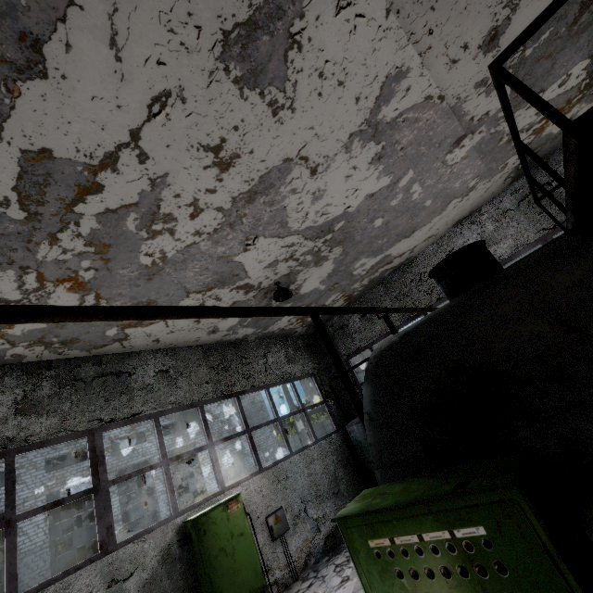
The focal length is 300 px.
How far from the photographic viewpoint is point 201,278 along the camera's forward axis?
22.0 feet

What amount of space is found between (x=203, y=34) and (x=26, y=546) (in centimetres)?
3134

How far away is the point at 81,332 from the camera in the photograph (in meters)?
6.61

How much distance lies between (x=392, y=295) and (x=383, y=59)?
333 inches

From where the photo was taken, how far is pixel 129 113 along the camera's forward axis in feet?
11.1

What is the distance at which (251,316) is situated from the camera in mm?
3432

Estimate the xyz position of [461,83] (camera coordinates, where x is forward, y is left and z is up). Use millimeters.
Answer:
(4969, -2772, 3564)

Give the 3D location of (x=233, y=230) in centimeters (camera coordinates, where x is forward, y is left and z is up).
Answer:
(577, 124, 129)

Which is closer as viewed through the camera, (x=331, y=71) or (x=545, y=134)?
(x=331, y=71)

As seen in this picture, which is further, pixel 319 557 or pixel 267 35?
pixel 319 557

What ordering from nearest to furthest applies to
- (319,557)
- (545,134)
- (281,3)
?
(281,3)
(545,134)
(319,557)

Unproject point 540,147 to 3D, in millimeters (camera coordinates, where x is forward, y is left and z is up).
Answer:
(7852, -6465, 3938)

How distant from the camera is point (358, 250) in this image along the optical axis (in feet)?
28.5

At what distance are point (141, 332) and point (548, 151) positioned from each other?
1207 centimetres

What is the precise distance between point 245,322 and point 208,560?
5927 millimetres

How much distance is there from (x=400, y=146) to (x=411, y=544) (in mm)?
5976

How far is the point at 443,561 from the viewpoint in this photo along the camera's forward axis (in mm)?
1694

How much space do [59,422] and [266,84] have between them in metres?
7.76

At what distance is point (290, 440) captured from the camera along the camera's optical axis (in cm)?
5941

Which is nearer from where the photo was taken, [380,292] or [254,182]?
[254,182]

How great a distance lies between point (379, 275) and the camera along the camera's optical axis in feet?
36.6

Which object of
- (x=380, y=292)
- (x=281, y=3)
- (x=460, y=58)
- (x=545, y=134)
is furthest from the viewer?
(x=380, y=292)

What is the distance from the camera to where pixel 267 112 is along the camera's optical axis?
404 cm
